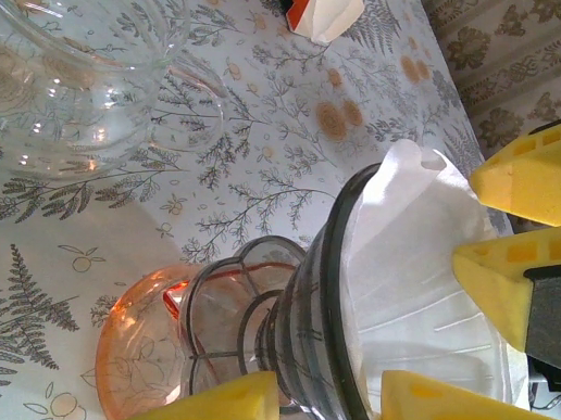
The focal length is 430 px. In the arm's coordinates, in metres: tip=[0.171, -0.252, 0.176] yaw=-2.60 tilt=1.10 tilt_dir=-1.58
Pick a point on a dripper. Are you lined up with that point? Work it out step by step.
Dripper: at (314, 332)
Going straight down, the gripper lands at: (330, 389)
Error right in the image ≈ 0.002 m
Error up in the image ≈ 0.014 m
Image right, in the arm's axes = (cos(yaw), sin(yaw)) = (cos(-2.60), sin(-2.60)) = (-0.857, -0.516)
Image up, in the arm's axes = (-sin(yaw), cos(yaw)) = (0.516, -0.857)
Move = error right × image right + error up × image up = 0.002 × (-0.857, -0.516) + 0.014 × (0.516, -0.857) = (0.006, -0.013) m
Target = tip + move = (0.171, -0.252) + (0.006, -0.013) = (0.177, -0.265) m
Distance to move = √(0.006² + (-0.013)²) = 0.014 m
Lined up (within 0.02 m)? 0.014 < 0.02, so yes
